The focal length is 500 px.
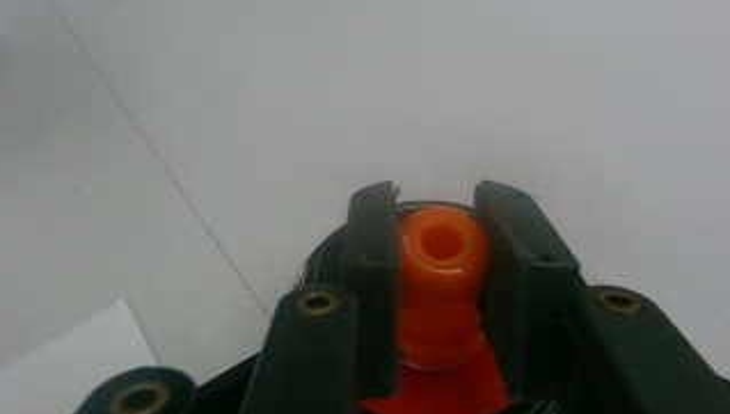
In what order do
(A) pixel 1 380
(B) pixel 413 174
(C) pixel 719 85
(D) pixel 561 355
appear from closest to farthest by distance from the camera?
1. (D) pixel 561 355
2. (A) pixel 1 380
3. (B) pixel 413 174
4. (C) pixel 719 85

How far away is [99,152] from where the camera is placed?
18.2 centimetres

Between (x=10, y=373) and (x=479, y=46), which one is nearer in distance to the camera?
(x=10, y=373)

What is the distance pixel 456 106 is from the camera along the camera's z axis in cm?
18.7

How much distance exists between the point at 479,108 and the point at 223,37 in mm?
122

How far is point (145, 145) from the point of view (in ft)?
0.60

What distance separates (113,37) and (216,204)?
12.4cm

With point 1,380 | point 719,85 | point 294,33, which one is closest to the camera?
point 1,380

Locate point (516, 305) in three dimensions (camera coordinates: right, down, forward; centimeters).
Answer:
(2.3, 1.5, 7.4)

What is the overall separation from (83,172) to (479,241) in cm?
14.7

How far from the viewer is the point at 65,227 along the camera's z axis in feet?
0.53

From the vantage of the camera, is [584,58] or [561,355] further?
[584,58]

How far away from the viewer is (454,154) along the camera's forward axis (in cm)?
17.1

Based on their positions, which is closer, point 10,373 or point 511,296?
point 511,296

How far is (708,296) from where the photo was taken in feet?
0.42

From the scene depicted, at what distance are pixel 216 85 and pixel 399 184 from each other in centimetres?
9.2

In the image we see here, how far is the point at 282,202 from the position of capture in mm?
161

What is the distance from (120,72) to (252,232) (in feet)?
0.37

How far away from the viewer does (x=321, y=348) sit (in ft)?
0.20

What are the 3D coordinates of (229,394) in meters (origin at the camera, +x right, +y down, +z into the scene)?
(-0.017, 0.024, 0.066)

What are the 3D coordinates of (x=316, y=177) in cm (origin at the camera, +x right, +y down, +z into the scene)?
(-1.6, -1.0, 16.8)

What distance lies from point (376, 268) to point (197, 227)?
98 millimetres

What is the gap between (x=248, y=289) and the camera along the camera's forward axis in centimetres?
14.1
